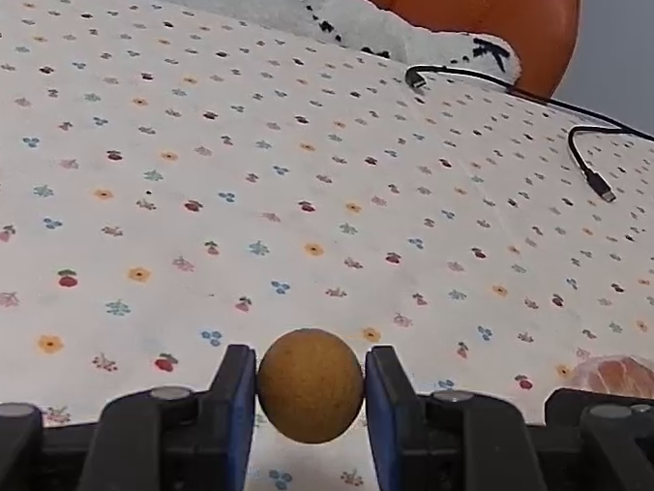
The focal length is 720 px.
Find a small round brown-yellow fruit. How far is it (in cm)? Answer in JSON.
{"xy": [308, 378], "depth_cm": 14.6}
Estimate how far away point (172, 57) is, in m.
0.406
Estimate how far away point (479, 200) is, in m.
0.385
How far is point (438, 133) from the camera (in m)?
0.445
